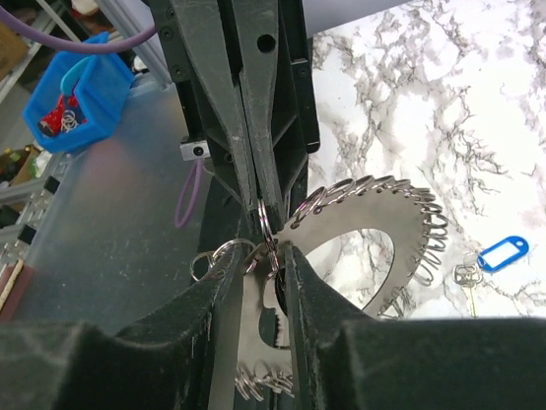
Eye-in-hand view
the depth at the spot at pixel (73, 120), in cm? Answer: The spot at pixel (73, 120) sits about 77.5 cm away.
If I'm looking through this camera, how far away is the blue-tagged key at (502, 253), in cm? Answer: The depth is 36.1 cm.
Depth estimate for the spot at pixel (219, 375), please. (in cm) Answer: The spot at pixel (219, 375) sits about 9.6 cm away.
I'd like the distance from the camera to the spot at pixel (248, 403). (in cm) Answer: The spot at pixel (248, 403) sits about 38.8 cm away.
